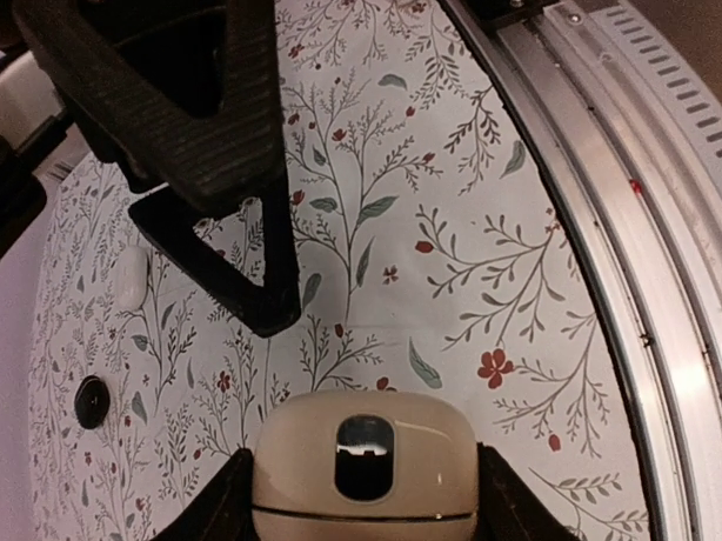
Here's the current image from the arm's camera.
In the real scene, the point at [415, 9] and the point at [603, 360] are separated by 0.310m, point to point.
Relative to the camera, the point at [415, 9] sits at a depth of 0.299m.
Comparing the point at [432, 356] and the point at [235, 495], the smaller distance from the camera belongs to the point at [235, 495].
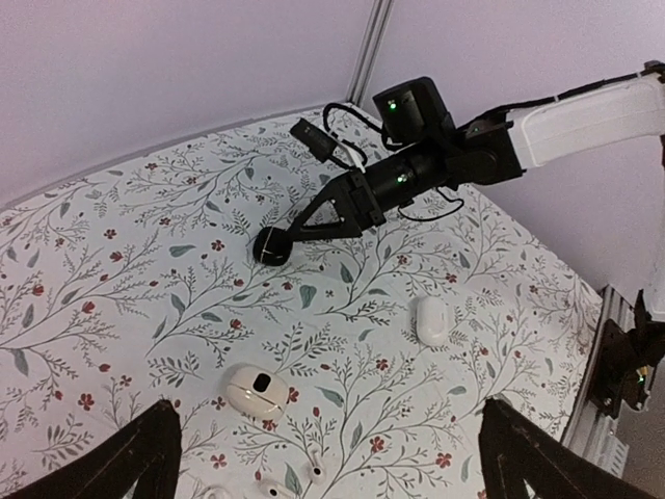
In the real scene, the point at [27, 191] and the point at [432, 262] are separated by 0.610m, point to point.
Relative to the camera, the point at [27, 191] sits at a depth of 0.390m.
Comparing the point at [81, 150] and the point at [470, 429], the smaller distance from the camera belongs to the point at [470, 429].
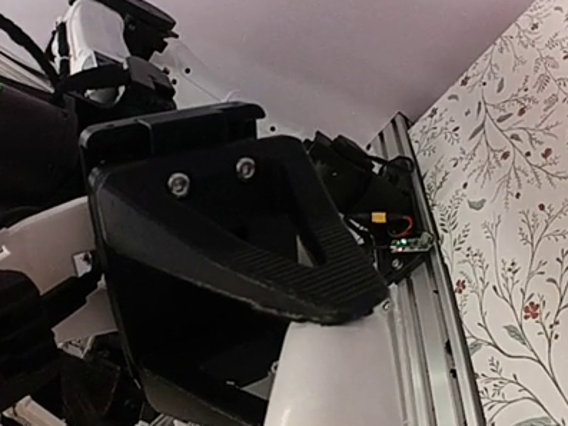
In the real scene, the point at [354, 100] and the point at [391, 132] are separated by 0.074m, point to point.
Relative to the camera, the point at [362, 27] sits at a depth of 0.651m.
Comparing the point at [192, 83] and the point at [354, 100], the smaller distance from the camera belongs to the point at [192, 83].
